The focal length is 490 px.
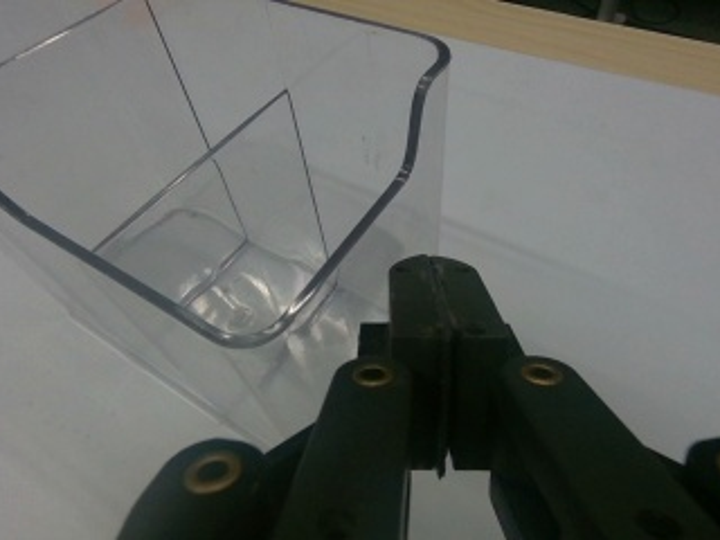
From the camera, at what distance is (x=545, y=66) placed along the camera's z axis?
0.836 ft

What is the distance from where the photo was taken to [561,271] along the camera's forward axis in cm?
17.6

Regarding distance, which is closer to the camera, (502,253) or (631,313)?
(631,313)

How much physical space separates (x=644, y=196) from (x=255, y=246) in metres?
0.16

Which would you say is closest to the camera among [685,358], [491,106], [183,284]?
[685,358]

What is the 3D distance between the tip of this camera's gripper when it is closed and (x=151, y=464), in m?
0.10

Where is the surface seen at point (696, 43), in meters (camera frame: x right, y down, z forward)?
(0.210, -0.142, 0.292)

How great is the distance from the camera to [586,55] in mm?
296

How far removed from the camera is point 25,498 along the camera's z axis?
148 mm

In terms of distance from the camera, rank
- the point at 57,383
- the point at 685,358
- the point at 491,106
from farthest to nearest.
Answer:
the point at 491,106
the point at 57,383
the point at 685,358

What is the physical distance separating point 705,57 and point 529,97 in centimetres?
13.7

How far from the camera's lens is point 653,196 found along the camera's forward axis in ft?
0.63

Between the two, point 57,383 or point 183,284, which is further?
point 183,284

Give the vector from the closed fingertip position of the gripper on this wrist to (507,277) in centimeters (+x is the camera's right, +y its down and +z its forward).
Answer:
(3.9, -0.3, 6.5)

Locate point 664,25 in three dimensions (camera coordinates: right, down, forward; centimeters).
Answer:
(90.5, -72.5, 139.1)

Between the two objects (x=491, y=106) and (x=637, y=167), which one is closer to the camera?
(x=637, y=167)

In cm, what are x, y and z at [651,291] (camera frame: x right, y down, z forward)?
(10.2, 0.8, 16.6)

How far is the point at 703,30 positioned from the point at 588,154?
1593mm

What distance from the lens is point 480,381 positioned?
0.08 metres

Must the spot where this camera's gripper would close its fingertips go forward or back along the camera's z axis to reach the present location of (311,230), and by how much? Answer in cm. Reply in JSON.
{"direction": "forward", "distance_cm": 9.1}

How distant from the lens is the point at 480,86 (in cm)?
25.0

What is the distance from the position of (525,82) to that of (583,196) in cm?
8.5

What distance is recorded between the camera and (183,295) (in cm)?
18.9

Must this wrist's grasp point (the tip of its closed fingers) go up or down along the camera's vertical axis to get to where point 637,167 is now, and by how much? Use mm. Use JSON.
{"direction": "up", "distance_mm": 50}

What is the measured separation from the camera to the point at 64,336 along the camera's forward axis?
182mm

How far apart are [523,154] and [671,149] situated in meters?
0.06
